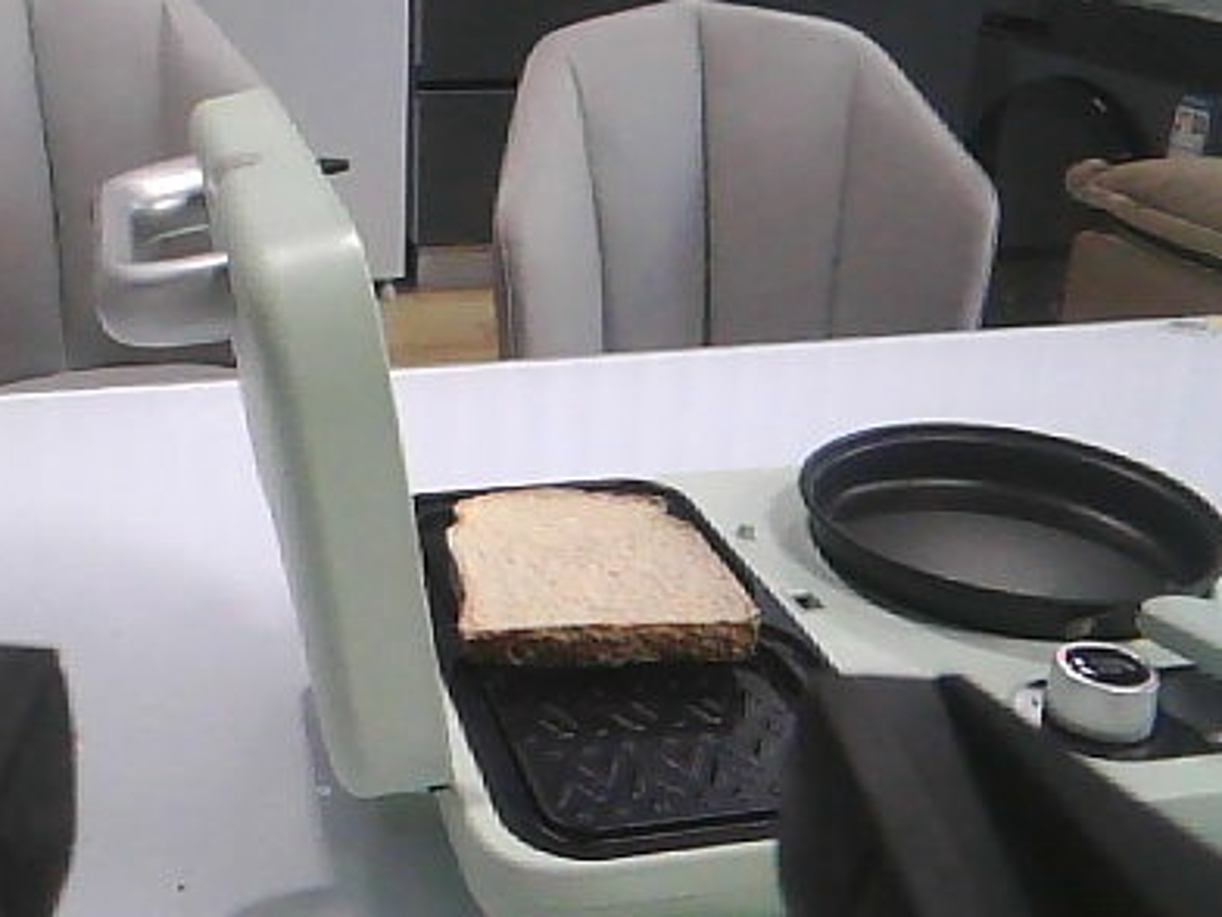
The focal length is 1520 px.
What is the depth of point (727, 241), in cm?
149.3
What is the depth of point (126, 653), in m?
0.652
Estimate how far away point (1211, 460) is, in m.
0.868
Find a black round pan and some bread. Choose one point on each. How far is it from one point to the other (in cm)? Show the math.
Black round pan: at (983, 528), depth ~ 65.2 cm
Bread: at (568, 575), depth ~ 56.4 cm
Difference across the image ~ 18.4 cm
Depth difference = 65.2 - 56.4 = 8.8 cm
Total distance = sqrt(difference across the image**2 + depth difference**2) = sqrt(18.4**2 + 8.8**2) = 20.4 cm
